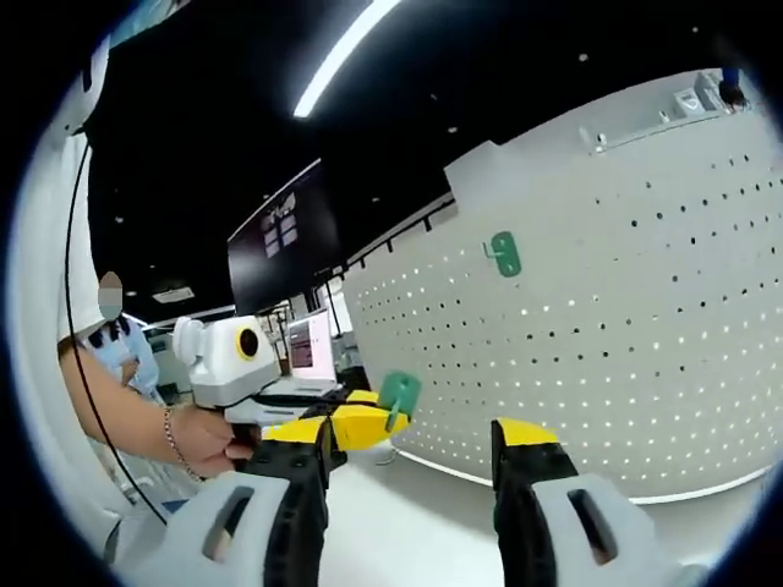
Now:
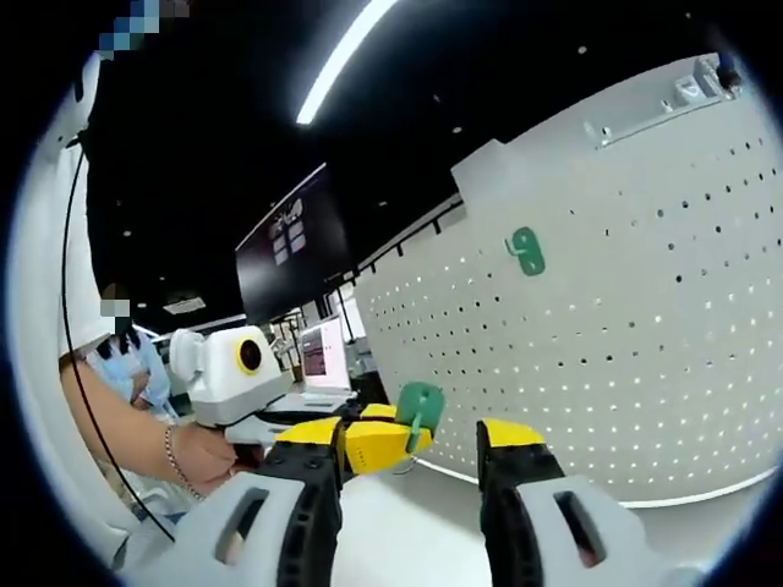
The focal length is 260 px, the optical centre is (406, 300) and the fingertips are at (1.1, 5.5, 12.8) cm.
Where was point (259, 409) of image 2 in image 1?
[255, 392]
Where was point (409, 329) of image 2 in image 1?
[393, 323]
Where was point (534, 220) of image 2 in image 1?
[515, 223]
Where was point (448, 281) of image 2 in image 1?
[431, 279]
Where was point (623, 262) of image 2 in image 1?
[601, 265]
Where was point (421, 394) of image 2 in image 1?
[401, 382]
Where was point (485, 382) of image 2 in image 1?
[464, 376]
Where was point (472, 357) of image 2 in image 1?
[452, 352]
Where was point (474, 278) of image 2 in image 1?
[454, 277]
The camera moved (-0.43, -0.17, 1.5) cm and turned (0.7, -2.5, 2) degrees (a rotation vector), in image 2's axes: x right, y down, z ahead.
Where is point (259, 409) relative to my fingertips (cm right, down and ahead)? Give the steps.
In image 1: (255, 392)
Lens distortion: too large to triangulate
Depth by eye ~ 15.7 cm
Right of the camera ~ -10.8 cm
Down from the camera ~ 8.0 cm
From the fingertips = (right, down, depth) - fingertips = (-10.8, 8.0, 15.7) - (1.1, 5.5, 12.8) = (-11.9, 2.5, 2.9) cm
Would the fingertips close on that exact spot? no
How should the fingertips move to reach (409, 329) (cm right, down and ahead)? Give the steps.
In image 1: (393, 323)
Lens distortion: small
Without the rotation = (393, 323) rotated by (-0.7, 2.5, -2) degrees = (405, 326)
Shift in x = 405 - 409 = -4 px, too small to triangulate
Depth by eye ~ 37.9 cm
Right of the camera = (x - centre x) * depth / focal length = (409 - 406) * 37.9 / 260 = 0.4 cm
Down from the camera = (y - centre y) * depth / focal length = (329 - 300) * 37.9 / 260 = 4.2 cm
From the fingertips = (right, down, depth) - fingertips = (0.4, 4.2, 37.9) - (1.1, 5.5, 12.8) = (-0.7, -1.3, 25.1) cm
Would the fingertips close on that exact spot? no
